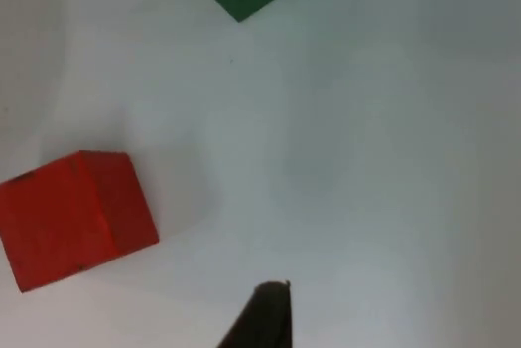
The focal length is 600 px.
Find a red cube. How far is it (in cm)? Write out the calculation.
Position in the image: (75, 213)
Edges: (51, 162), (91, 267)
Span in pixels = √((91 − 51)² + (267 − 162)²) = 112 px
Real span ≈ 4.9 cm
Depth = focal length × real span / span in pixels = 600 × 4.9 / 112 = 26.2 cm
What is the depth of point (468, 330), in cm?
29.2
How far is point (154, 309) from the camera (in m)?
0.311
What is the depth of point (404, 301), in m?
0.295
